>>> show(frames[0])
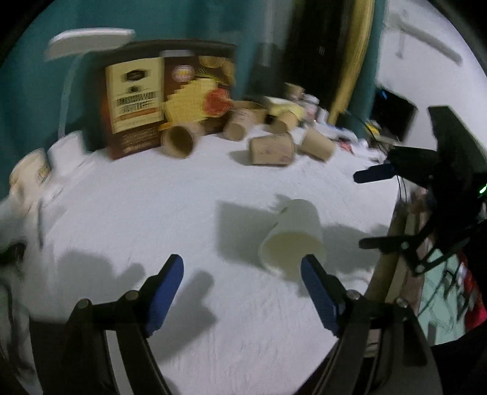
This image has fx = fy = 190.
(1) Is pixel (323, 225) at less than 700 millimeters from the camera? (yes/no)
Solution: yes
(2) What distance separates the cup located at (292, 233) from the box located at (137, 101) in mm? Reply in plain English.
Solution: 375 millimeters
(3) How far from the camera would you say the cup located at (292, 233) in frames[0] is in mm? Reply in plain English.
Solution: Depth: 173 millimeters.
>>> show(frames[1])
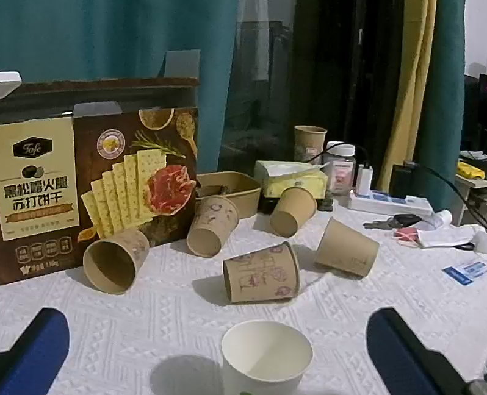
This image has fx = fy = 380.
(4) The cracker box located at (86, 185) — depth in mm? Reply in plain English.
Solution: 466 millimeters from the camera.
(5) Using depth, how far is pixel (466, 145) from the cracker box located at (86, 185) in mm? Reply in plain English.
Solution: 1821 millimeters or so.
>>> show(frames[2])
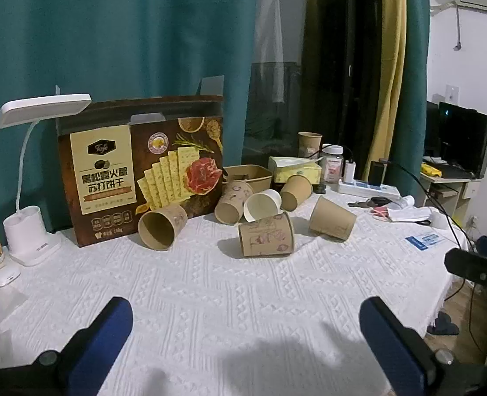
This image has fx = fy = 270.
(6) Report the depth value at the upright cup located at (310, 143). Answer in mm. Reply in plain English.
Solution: Maybe 790 millimeters.
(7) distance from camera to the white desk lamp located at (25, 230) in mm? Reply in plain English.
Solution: Depth: 380 millimeters.
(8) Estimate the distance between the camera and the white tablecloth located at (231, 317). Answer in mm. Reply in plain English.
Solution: Its depth is about 324 millimeters.
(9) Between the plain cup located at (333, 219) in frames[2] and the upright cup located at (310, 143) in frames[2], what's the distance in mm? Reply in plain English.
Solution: Just about 364 millimeters.
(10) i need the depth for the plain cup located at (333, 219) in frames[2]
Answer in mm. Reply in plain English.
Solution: 490 millimeters.
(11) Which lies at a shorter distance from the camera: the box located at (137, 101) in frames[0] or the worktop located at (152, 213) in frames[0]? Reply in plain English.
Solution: The worktop, it seems.
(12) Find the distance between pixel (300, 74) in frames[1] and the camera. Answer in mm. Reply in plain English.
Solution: Around 1405 millimeters.
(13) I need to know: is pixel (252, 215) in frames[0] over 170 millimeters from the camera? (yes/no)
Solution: yes
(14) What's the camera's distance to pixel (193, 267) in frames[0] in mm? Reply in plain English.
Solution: 203 millimeters or so.
